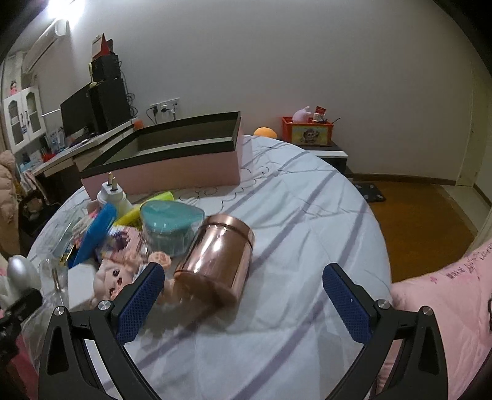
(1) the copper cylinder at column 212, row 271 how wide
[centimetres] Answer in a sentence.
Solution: I'd put it at 4.3 cm.
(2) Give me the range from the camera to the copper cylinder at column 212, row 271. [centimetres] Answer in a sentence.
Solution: It's about 10.9 cm away.
